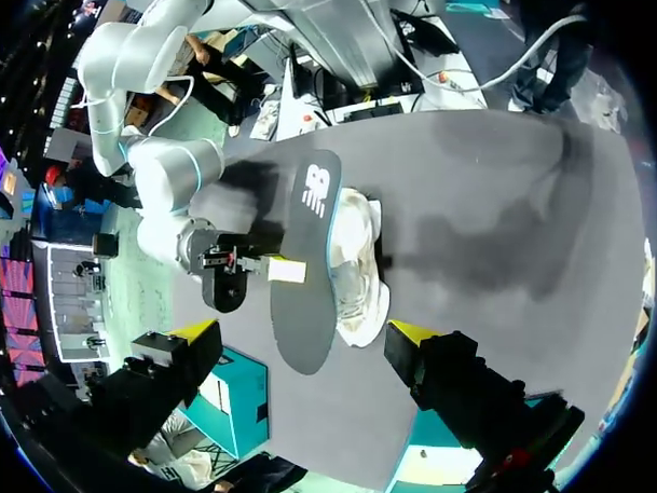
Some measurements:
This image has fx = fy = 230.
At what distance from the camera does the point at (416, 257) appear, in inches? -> 15.9 inches.
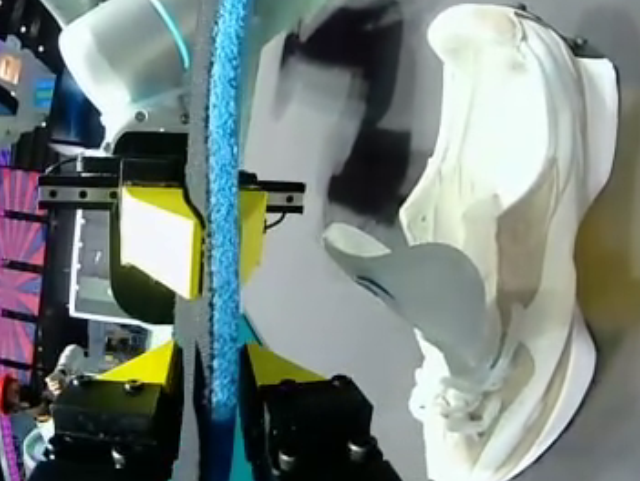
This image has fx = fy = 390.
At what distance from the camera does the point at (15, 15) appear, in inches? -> 158.0 inches.
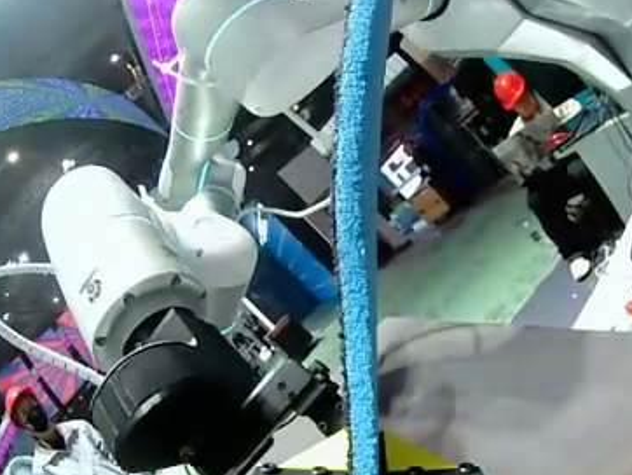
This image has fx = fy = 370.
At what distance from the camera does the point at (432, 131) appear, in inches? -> 200.5 inches.
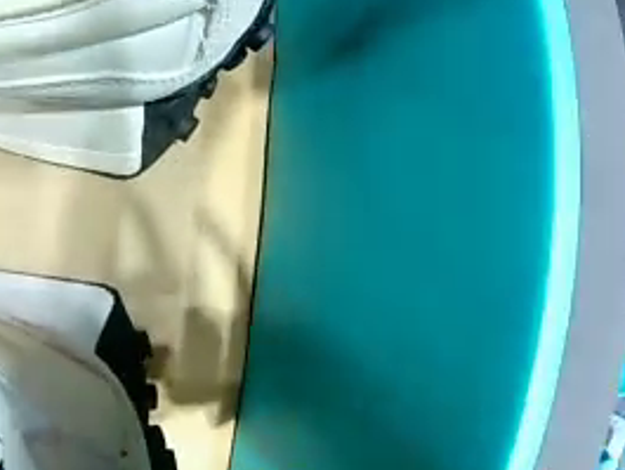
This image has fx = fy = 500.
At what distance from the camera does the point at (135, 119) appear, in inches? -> 5.6 inches.
